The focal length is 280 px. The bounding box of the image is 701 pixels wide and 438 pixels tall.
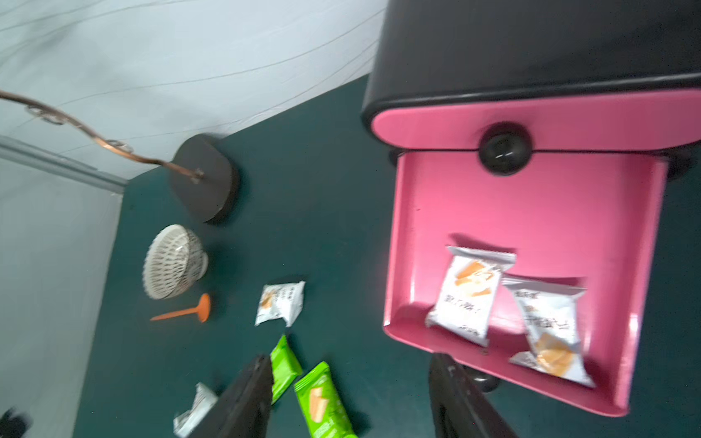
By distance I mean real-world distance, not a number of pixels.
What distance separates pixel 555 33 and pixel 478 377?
0.231 m

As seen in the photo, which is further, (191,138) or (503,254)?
(191,138)

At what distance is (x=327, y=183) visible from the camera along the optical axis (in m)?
0.425

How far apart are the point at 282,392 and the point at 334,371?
0.079 metres

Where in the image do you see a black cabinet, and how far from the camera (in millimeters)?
[542,28], 154 millimeters

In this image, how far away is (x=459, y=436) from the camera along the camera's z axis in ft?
0.246

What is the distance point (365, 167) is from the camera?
404 mm

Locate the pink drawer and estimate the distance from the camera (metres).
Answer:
[498,205], 0.250 metres

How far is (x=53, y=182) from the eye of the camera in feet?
1.916

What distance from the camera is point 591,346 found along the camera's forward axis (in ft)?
0.720

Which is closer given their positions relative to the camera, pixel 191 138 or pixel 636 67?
pixel 636 67

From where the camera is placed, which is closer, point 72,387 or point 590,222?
point 590,222

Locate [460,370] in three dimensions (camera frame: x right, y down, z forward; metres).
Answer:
(0.033, 0.043, 0.087)

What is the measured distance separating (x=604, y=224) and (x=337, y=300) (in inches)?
10.76

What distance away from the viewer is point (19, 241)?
53.5cm

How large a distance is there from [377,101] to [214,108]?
17.28 inches

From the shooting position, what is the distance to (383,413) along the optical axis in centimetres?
30.8

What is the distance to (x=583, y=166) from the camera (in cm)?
21.8

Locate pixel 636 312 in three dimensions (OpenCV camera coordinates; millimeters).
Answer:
(184, 56, 186)
